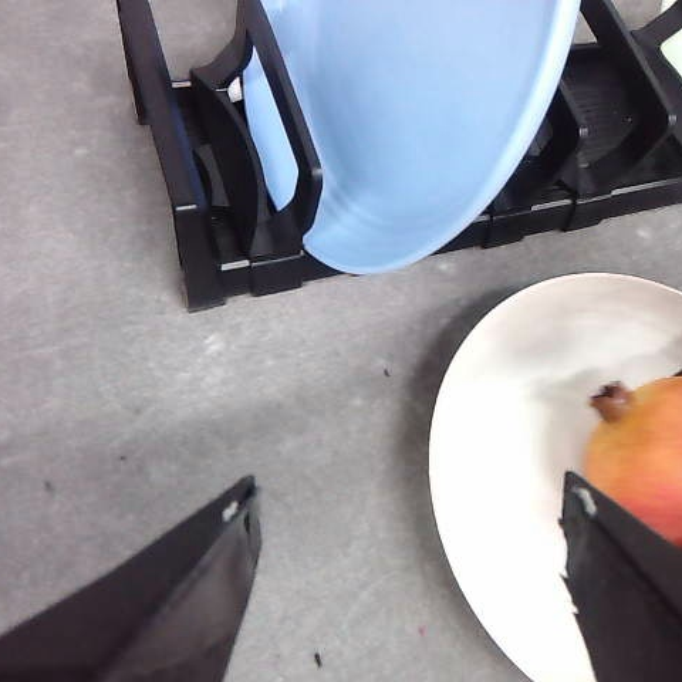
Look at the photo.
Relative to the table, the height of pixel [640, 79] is 7.7 centimetres.
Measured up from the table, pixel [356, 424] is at 0.0 centimetres.
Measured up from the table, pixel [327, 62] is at 5.0 centimetres.
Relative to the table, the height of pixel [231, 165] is 1.9 centimetres.
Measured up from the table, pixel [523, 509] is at 0.0 centimetres.
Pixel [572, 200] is 2.4 centimetres above the table.
